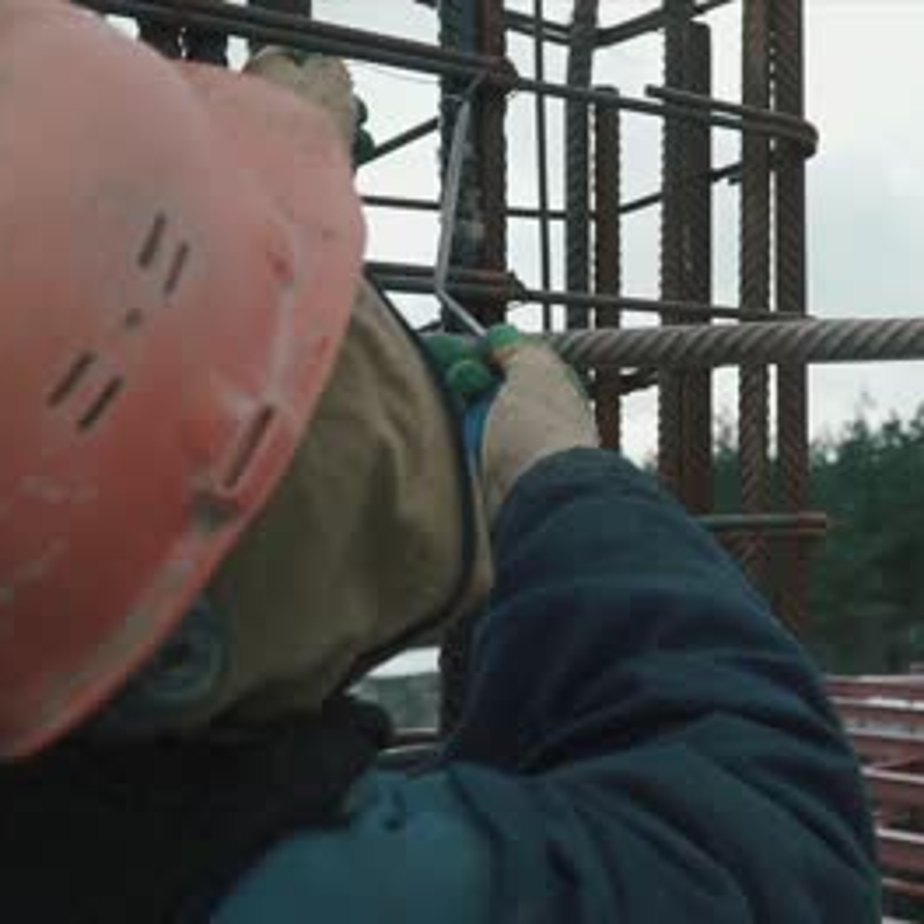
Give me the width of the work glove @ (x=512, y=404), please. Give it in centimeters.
11.1

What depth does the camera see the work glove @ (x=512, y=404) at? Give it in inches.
75.1

